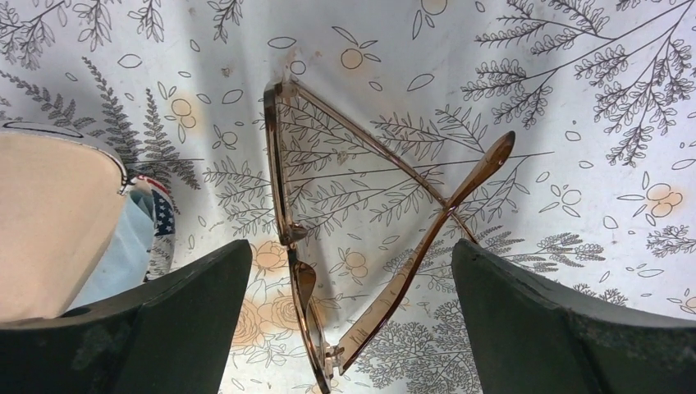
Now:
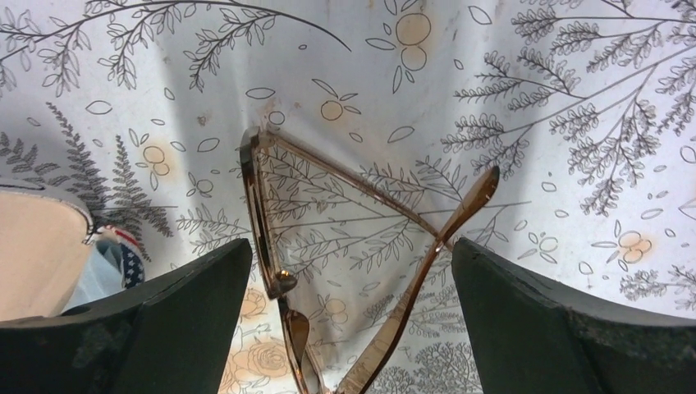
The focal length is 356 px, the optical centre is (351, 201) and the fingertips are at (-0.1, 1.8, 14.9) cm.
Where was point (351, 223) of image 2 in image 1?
[371, 174]
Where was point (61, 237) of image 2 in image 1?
[98, 188]
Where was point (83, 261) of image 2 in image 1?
[119, 211]
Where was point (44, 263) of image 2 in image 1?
[84, 213]
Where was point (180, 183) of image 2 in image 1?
[206, 136]
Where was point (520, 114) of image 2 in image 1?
[544, 58]
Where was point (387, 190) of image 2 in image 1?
[406, 142]
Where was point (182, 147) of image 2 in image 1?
[208, 99]
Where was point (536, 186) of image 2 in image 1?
[559, 135]
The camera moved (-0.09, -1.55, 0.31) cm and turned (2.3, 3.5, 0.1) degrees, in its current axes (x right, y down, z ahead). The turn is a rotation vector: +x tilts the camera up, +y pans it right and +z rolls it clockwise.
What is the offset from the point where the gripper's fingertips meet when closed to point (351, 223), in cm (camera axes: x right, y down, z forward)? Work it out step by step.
In image 1: (371, 174)
Lens distortion: small
Without the rotation = (371, 174) rotated by (-2.3, -3.5, -0.1) degrees = (349, 188)
Disparity in y = 188 - 223 = -35 px
Pixels from centre = 188 - 201 = -13 px
Depth = (focal length * move down - pixels from centre * move ahead) / disparity = (356 * (-1.55) - (-13) * 0.31) / (-35) = (-551.8 - (-4.03)) / (-35) = -547.77 / (-35) = 15.7 cm
Right of the camera = (x - centre x) * depth / focal length = (351 - 351) * 15.7 / 356 = 0.0 cm
Down from the camera = (y - centre y) * depth / focal length = (223 - 201) * 15.7 / 356 = 1.0 cm
From the fingertips = (right, down, depth) - fingertips = (0.0, 1.0, 15.7) - (-0.1, 1.8, 14.9) = (0.1, -0.8, 0.8) cm
Between the fingers? maybe
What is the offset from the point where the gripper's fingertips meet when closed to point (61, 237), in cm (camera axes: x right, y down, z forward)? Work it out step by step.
In image 1: (98, 188)
Lens distortion: small
Without the rotation = (98, 188) rotated by (-2.3, -3.5, -0.1) degrees = (64, 203)
Disparity in y = 203 - 237 = -34 px
Pixels from centre = 203 - 201 = 2 px
Depth = (focal length * move down - pixels from centre * move ahead) / disparity = (356 * (-1.55) - 2 * 0.31) / (-34) = (-551.8 - 0.62) / (-34) = -552.42 / (-34) = 16.2 cm
Right of the camera ~ -13.4 cm
Down from the camera ~ 1.7 cm
From the fingertips = (right, down, depth) - fingertips = (-13.4, 1.7, 16.2) - (-0.1, 1.8, 14.9) = (-13.3, -0.1, 1.3) cm
Between the fingers? no
